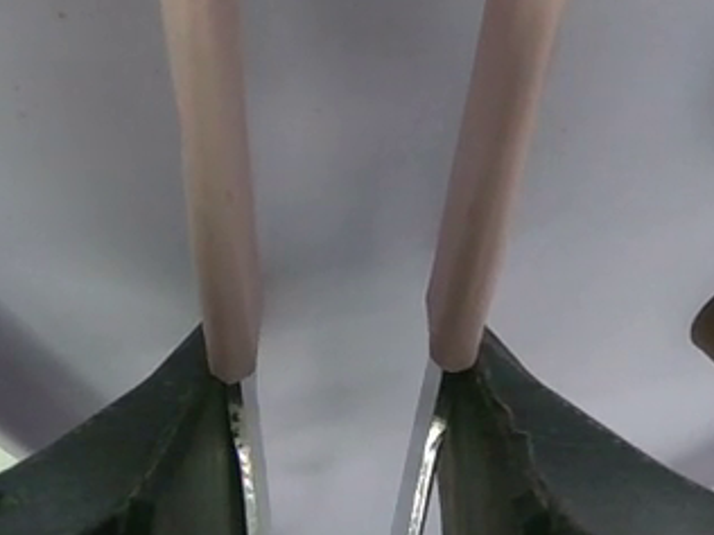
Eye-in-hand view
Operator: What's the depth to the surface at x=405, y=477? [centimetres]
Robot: About 20.2cm
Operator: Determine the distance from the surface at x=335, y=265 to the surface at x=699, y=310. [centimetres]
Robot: About 8.6cm
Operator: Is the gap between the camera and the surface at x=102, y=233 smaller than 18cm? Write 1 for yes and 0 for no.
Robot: 1
